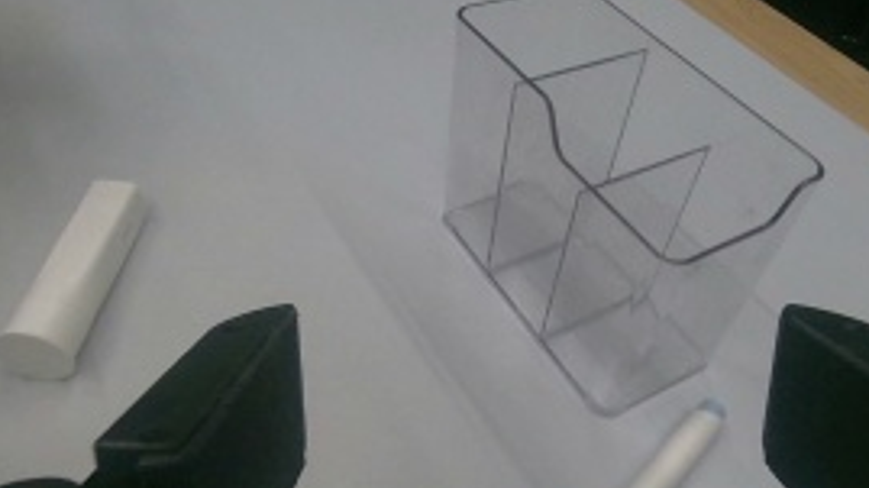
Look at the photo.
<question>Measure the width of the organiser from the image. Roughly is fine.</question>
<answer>About 5 inches.</answer>
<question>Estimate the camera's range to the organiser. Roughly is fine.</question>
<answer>About 8 inches.</answer>
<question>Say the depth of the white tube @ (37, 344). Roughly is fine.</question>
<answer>About 9 inches.</answer>
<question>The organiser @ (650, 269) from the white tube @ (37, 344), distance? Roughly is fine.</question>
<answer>About 8 inches.</answer>
